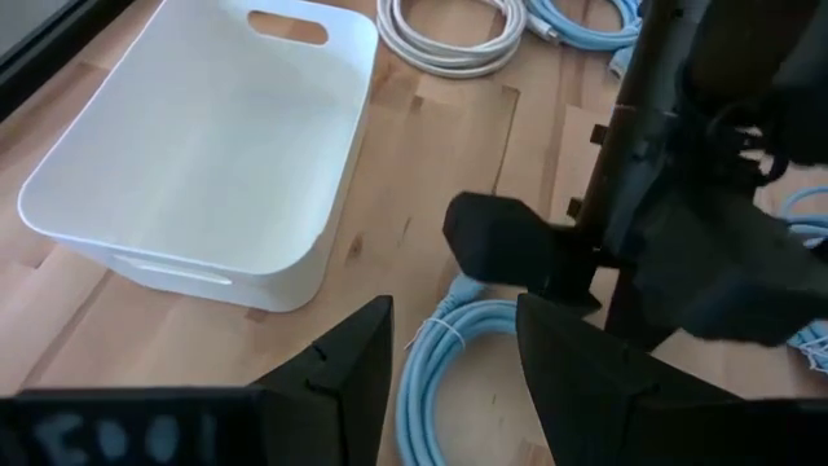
> How far should you strafe to line up with the white bin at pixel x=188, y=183 in centimetres?
Left by 17.4 cm
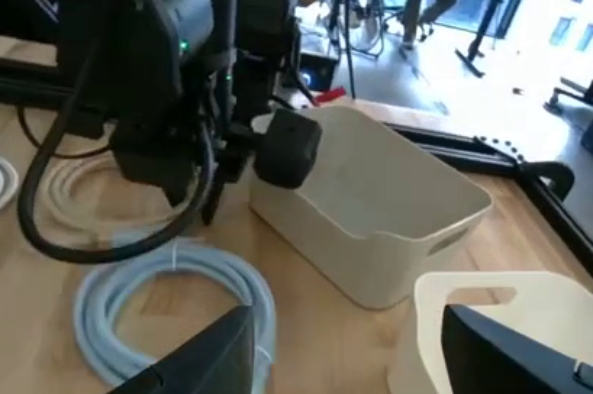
> How far should you strafe to line up with the white bin at pixel x=380, y=216 in centimetres?
Right by 5.6 cm
